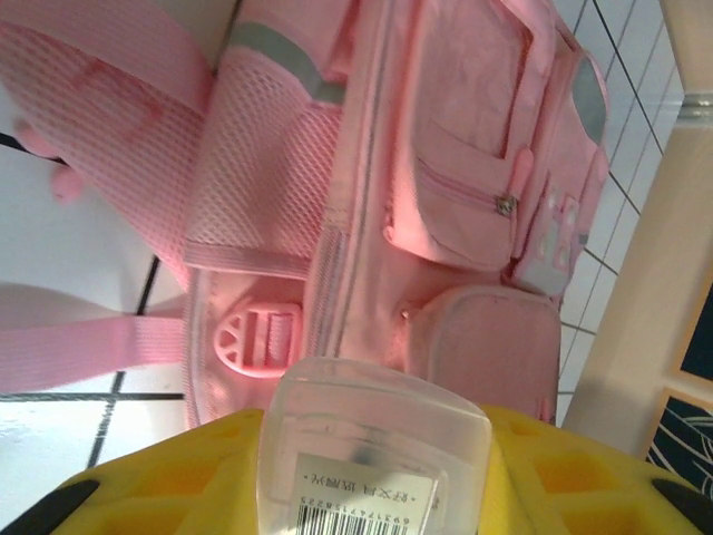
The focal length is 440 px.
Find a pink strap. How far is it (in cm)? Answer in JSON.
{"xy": [42, 357], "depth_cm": 17.2}
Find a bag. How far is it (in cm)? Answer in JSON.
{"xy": [387, 178], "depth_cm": 19.1}
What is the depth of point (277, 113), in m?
0.172
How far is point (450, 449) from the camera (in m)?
0.081
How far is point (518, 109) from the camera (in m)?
0.256
